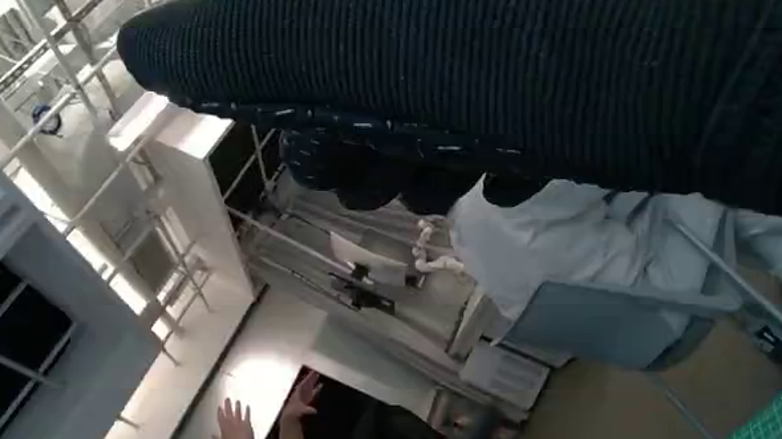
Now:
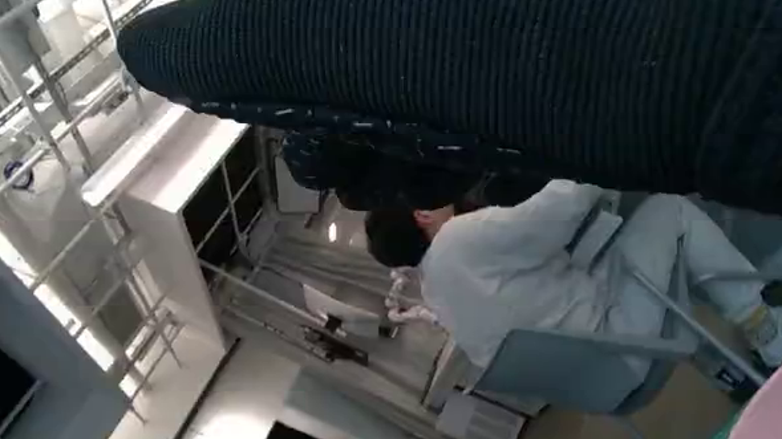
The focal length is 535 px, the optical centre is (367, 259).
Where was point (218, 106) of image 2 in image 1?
on the gripper
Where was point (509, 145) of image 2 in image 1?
on the gripper
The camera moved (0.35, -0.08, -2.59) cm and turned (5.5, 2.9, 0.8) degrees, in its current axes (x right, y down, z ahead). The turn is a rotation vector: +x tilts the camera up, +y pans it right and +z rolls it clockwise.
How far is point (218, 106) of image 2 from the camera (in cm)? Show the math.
In image 1: it moves with the camera, so can't triangulate
Estimated depth ≈ 8.5 cm
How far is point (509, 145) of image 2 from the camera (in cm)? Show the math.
In image 1: it moves with the camera, so can't triangulate
Estimated depth ≈ 7.0 cm
